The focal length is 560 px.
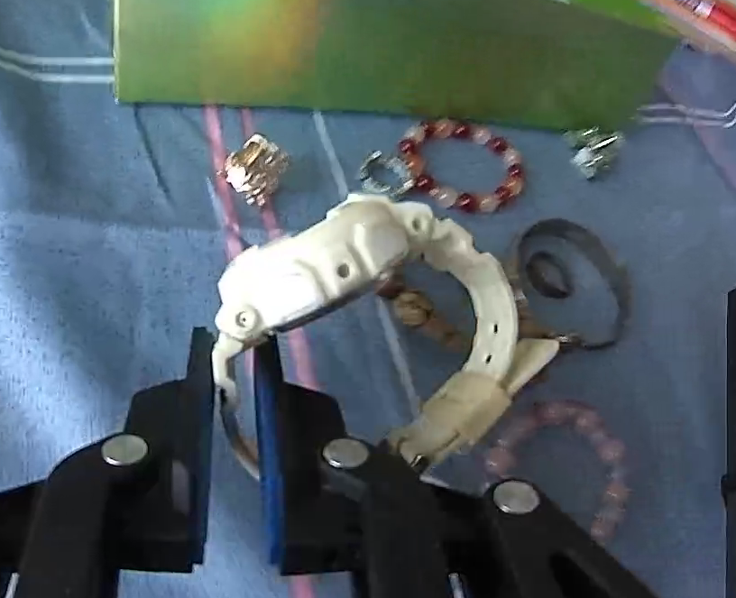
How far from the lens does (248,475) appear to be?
14.0cm

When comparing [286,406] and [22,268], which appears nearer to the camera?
[286,406]

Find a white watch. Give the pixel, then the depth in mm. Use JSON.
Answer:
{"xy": [348, 254], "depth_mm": 103}

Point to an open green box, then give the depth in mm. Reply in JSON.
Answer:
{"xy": [366, 38], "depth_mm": 201}

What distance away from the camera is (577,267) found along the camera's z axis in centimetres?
22.5

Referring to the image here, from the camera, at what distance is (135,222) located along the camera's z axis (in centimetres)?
17.0

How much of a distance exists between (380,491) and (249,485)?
7.5 cm

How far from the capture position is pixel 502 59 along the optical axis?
0.743 feet

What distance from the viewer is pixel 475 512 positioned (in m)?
0.08

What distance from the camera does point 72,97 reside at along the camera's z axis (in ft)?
0.62

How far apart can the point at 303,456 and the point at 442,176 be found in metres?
0.17

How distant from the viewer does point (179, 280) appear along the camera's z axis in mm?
164

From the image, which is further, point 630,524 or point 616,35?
point 616,35

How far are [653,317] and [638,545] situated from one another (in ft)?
0.33

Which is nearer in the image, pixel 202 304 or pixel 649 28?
pixel 202 304

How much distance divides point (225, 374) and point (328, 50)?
147mm

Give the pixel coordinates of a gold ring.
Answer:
(255, 170)

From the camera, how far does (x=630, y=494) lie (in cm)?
17.4

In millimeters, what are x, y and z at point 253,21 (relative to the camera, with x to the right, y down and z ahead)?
(-39, -101, 181)

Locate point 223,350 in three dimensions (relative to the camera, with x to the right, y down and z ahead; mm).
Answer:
(-27, 10, 104)
